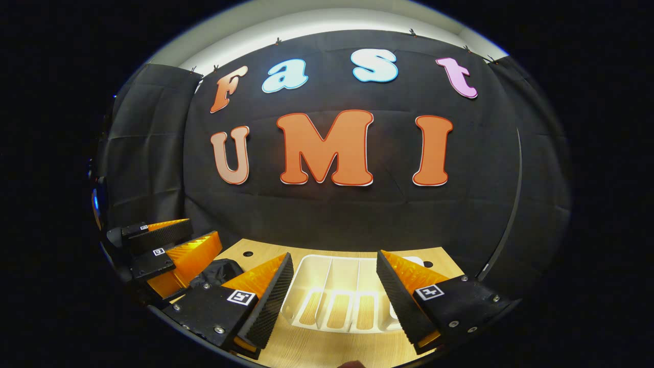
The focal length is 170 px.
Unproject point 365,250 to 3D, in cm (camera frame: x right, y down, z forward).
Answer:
(17.4, 33.8, 71.9)

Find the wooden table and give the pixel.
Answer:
[306, 347]

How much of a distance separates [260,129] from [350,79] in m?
0.446

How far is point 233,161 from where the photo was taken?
2.325 feet

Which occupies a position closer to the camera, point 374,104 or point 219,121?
point 374,104

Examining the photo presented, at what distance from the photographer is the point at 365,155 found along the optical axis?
57.3 cm

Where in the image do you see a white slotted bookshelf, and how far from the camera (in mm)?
(337, 299), 426 mm

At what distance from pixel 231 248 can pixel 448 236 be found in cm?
114.9

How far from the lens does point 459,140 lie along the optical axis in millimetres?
473

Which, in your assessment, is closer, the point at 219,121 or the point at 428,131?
the point at 428,131

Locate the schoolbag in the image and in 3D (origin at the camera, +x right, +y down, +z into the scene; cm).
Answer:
[217,271], at (-43.4, 36.6, 45.0)

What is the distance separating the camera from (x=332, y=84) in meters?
0.519

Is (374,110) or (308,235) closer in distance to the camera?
(374,110)

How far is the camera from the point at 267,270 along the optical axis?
116 millimetres

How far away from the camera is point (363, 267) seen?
0.434m

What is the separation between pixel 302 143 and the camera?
60.8cm

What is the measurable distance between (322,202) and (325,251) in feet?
0.994

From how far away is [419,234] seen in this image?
639 millimetres

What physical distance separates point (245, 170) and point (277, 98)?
1.335ft

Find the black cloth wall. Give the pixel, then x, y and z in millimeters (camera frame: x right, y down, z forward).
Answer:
(332, 214), at (16, 127, 685)

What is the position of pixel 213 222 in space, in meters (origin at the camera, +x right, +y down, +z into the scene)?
(-0.759, 0.255, 0.862)
